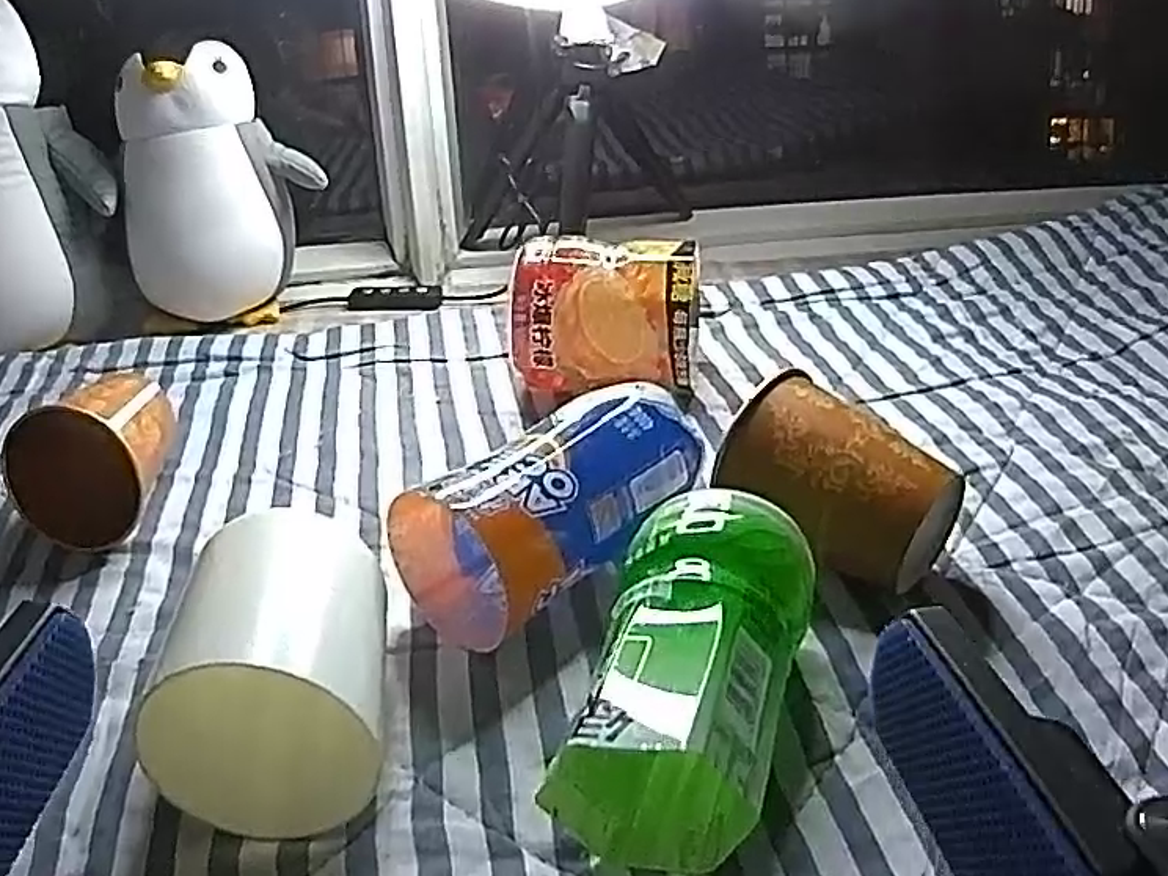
If the photo is cropped starting at the lower edge, would the white cup be removed before the blue-orange bottle seen at (554, 504)?
Answer: yes
If the arm must approach the green bottle seen at (688, 685) from the side without crossing over the white cup in the image, should it come from the left or right?
Answer: right
If this photo were printed on thin paper and viewed from the back against a light, which side would the white cup be on, left or right?
Answer: right
